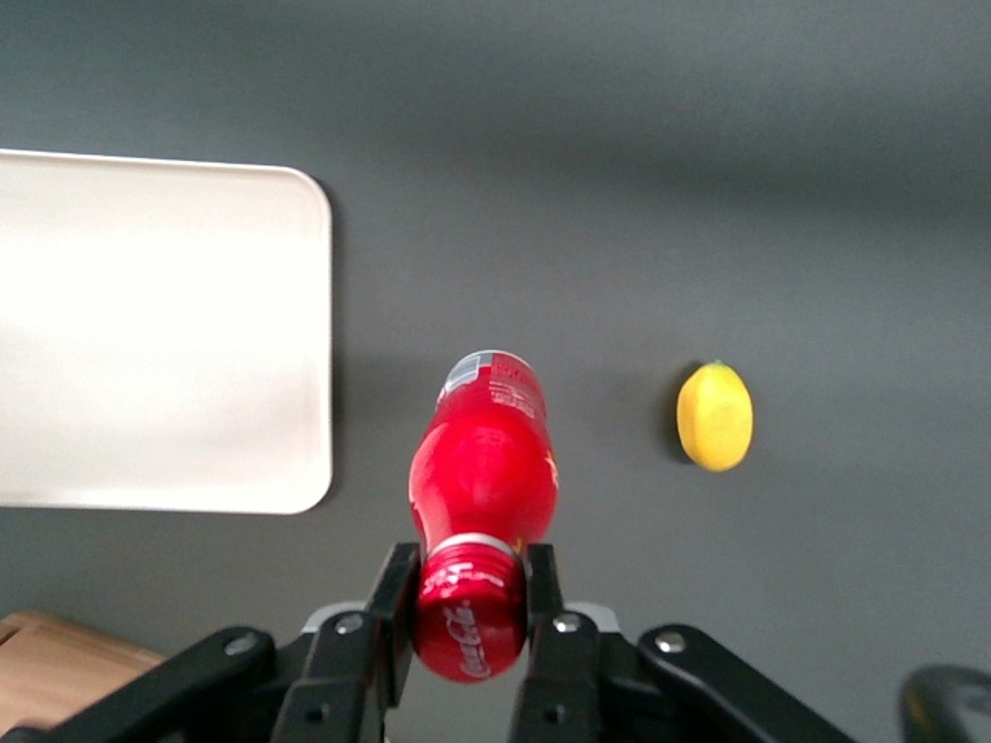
Input: Is the yellow lemon at x=713, y=415 or is the bottle at x=482, y=466 the farther one from the camera?
Output: It would be the yellow lemon.
